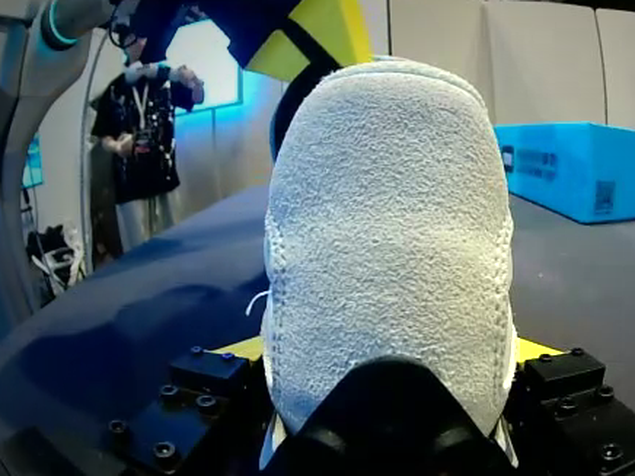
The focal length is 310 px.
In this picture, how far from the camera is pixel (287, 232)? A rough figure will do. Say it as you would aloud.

Seventy-nine millimetres

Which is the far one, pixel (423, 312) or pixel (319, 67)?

Pixel (319, 67)

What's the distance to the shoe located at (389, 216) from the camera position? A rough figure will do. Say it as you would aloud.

Sixty-eight millimetres

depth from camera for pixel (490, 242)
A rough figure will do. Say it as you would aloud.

Sixty-seven millimetres

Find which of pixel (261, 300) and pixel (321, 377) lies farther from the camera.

Pixel (261, 300)

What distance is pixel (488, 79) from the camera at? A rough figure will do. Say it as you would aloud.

One thousand five hundred millimetres

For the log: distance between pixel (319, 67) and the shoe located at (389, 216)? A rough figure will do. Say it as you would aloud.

Seventy-two millimetres

